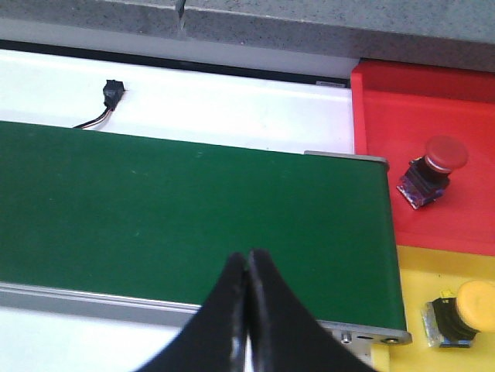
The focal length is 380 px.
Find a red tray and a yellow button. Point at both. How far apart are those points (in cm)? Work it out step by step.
Red tray: pixel (404, 104), depth ≈ 48.1 cm
Yellow button: pixel (476, 294), depth ≈ 27.7 cm
Difference in the image plane ≈ 18.0 cm
Depth difference = 48.1 - 27.7 = 20.4 cm
Straight-line distance = √(difference in the image plane² + depth difference²) = √(18.0² + 20.4²) = 27.2 cm
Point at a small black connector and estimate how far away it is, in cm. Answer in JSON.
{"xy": [114, 89], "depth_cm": 46.0}
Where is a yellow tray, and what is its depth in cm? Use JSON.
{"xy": [430, 271], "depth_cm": 35.4}
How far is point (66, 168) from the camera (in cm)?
33.0
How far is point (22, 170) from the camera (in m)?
0.328
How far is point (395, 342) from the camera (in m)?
0.269
